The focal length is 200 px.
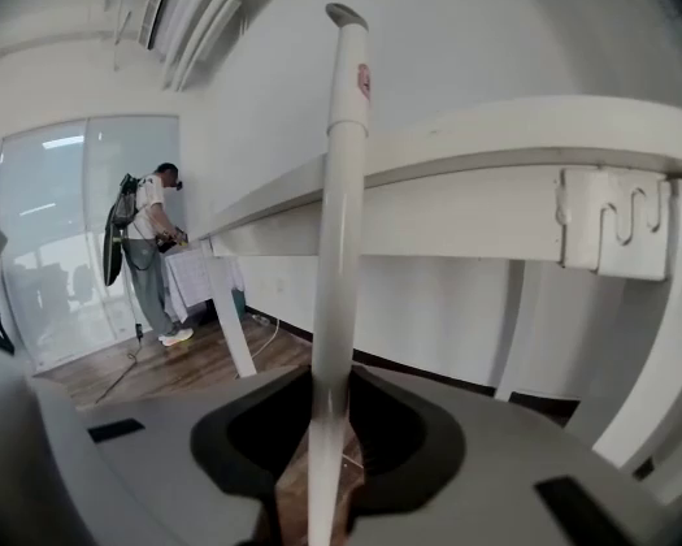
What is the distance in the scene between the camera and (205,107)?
1.559m

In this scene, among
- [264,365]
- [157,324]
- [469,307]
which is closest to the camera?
[469,307]

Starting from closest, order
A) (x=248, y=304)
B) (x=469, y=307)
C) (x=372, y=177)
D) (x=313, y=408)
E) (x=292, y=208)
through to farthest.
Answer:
(x=313, y=408) → (x=372, y=177) → (x=292, y=208) → (x=469, y=307) → (x=248, y=304)

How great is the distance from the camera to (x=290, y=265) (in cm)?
115.6

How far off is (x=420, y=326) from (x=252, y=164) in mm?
1391

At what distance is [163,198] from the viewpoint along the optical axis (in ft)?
3.718

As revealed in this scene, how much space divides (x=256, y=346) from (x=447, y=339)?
115.2 centimetres

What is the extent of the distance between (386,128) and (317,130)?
1.153 feet

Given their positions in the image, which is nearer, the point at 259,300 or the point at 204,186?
the point at 259,300

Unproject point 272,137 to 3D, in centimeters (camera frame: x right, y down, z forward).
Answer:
(-40.1, -80.3, 98.1)

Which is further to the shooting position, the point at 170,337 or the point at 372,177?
the point at 170,337

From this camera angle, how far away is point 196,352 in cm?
115.6

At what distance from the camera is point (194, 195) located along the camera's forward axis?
181.2 centimetres

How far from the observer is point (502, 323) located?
0.526 m

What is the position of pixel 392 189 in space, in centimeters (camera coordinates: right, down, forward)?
(3.2, -5.2, 11.4)

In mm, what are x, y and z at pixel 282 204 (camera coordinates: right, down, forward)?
(-52, -61, 166)

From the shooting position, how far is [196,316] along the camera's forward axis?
1706mm

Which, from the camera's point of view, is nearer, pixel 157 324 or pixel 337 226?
pixel 337 226

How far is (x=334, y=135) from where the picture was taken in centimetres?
9.9

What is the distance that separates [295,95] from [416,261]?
3.357ft

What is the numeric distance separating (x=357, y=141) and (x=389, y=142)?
0.018 m

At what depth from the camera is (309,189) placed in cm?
13.0

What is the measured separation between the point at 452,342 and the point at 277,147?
128.3 cm
